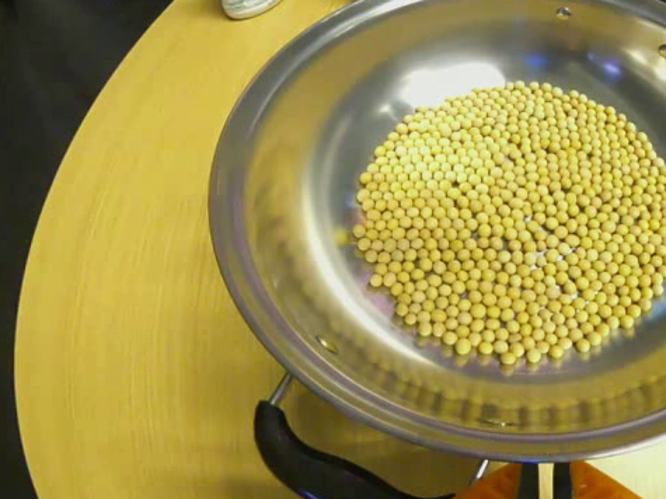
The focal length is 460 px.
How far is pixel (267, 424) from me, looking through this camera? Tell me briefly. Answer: Estimated at 5.5 in.
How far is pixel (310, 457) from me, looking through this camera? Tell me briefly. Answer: Estimated at 5.2 in.
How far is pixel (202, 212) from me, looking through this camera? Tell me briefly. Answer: Estimated at 11.2 in.
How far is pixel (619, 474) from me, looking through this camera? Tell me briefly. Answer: Estimated at 6.0 in.
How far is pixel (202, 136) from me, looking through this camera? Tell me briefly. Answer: Estimated at 12.5 in.
